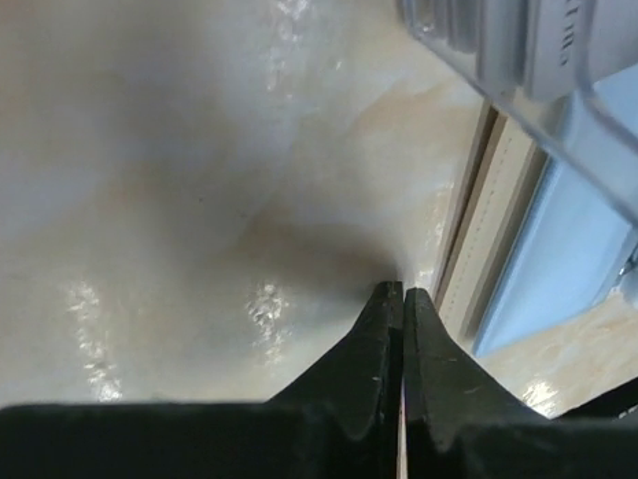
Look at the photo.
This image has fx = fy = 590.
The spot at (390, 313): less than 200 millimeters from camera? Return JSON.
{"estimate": true}
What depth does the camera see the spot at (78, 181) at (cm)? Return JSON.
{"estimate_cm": 9.7}
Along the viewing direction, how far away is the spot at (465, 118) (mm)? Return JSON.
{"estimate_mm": 122}
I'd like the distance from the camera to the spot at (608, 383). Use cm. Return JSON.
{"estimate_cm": 28.0}
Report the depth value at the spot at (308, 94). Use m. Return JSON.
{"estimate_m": 0.103}
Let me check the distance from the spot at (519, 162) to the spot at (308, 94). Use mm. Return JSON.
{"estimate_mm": 59}
